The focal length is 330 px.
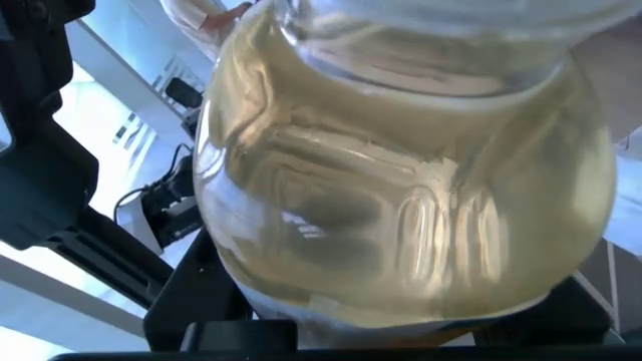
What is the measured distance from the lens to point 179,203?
0.68 meters

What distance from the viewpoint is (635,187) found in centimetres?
40.2
